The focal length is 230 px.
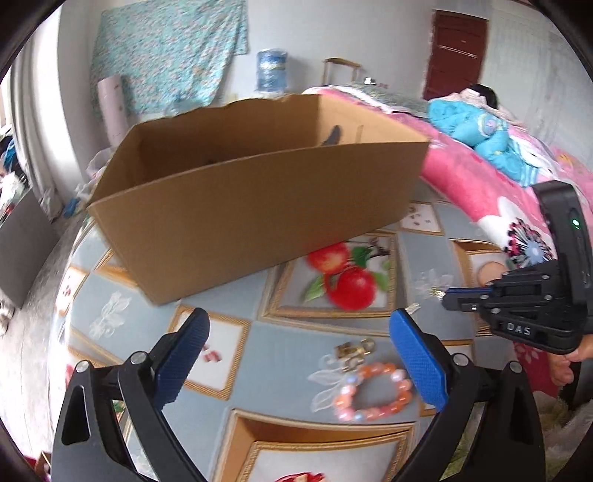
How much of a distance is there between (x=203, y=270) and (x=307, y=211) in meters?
0.093

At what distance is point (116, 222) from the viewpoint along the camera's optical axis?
0.103 metres

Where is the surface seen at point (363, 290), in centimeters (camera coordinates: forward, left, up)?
(19.6, -5.9, -3.6)

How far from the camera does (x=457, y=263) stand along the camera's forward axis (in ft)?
0.717

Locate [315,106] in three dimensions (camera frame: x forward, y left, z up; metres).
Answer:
(0.320, -0.031, 0.234)

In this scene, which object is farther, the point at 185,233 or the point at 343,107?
the point at 343,107

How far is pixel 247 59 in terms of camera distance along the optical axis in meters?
1.388

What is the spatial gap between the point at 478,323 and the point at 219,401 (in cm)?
24.2

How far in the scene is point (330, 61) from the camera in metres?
1.606

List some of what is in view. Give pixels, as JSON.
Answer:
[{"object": "bead bracelet", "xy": [370, 389]}]

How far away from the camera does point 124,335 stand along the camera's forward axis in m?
0.146

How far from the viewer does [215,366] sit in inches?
5.63

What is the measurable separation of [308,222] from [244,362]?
120 mm

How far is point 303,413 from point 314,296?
3.83 inches

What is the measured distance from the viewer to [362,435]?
11.2 cm

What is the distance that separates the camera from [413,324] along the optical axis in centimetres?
8.7

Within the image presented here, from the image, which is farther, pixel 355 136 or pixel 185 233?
pixel 355 136
